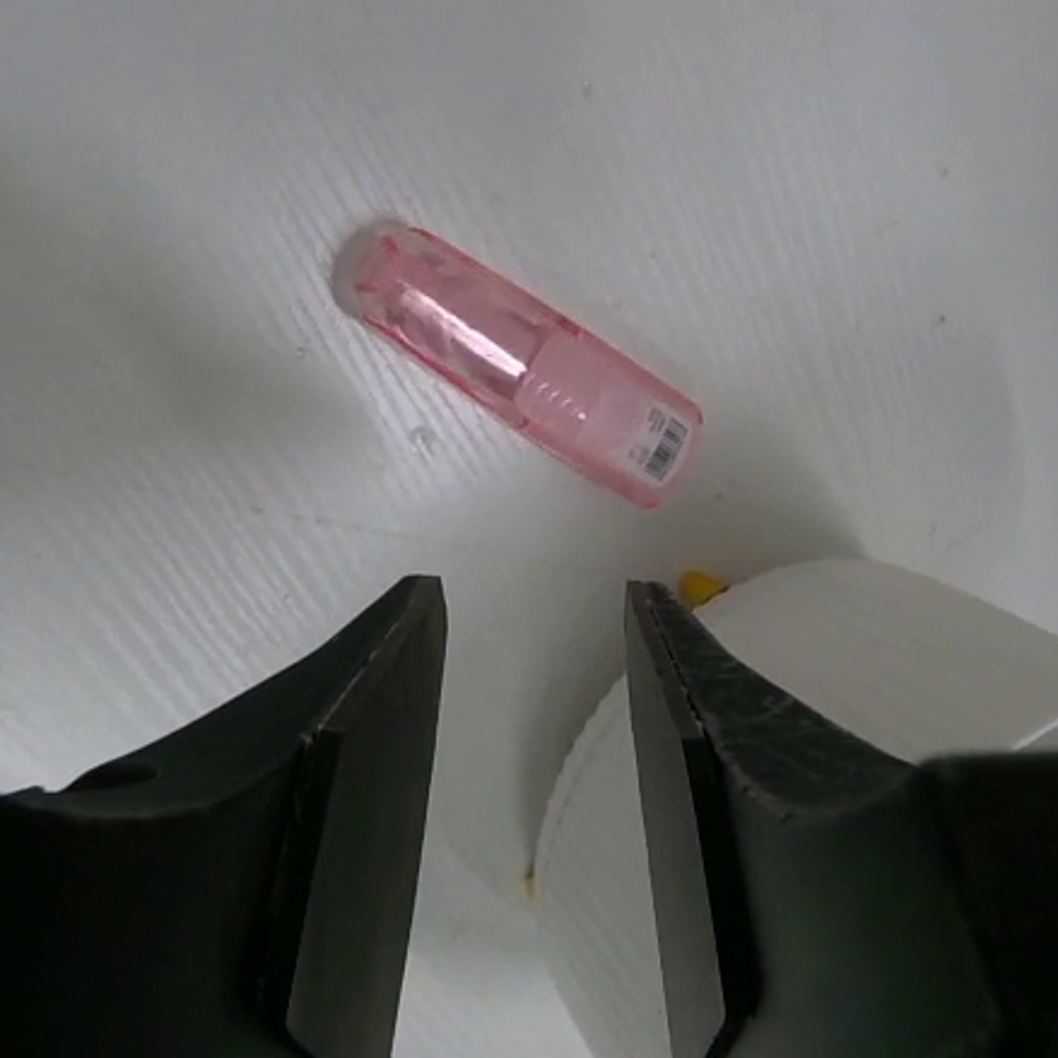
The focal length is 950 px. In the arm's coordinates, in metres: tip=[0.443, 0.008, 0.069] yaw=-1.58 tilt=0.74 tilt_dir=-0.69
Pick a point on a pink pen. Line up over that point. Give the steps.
Pink pen: pixel (548, 377)
Spot straight below the gripper: (403, 491)
Offset right in the image ≈ 0.031 m
Offset up in the image ≈ 0.022 m
Image right, in the arm's axes = (cos(yaw), sin(yaw)) = (cos(-1.58), sin(-1.58)) = (-0.009, -1.000)
Image up, in the arm's axes = (-sin(yaw), cos(yaw)) = (1.000, -0.009)
Move = offset right × image right + offset up × image up = 0.031 × (-0.009, -1.000) + 0.022 × (1.000, -0.009) = (0.022, -0.031) m
Target = tip + move = (0.443, 0.008) + (0.022, -0.031) = (0.465, -0.023) m
Length of the move = √(0.022² + (-0.031)²) = 0.038 m
Lined up already (within 0.02 m)? 0.038 ≥ 0.02, so no
